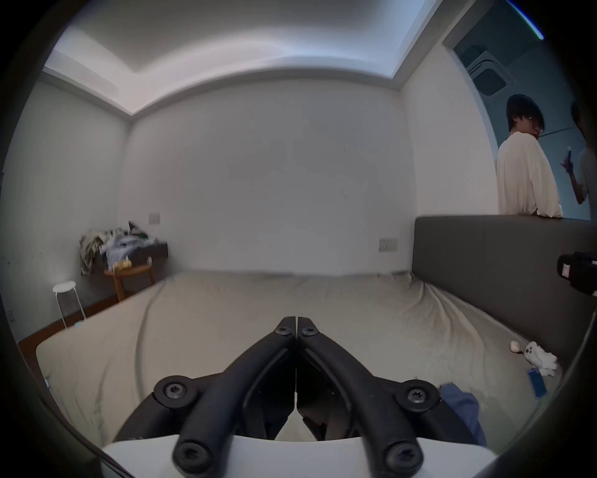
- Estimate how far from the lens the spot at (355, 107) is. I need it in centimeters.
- Roughly 125.5 cm.
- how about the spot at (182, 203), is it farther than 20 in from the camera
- yes
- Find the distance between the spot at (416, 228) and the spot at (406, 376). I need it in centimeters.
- 122.7 cm
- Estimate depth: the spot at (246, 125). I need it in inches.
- I'd say 51.1 in.
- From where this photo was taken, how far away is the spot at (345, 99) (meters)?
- Estimated at 1.250 m.
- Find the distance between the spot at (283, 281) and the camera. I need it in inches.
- About 48.2 in from the camera.
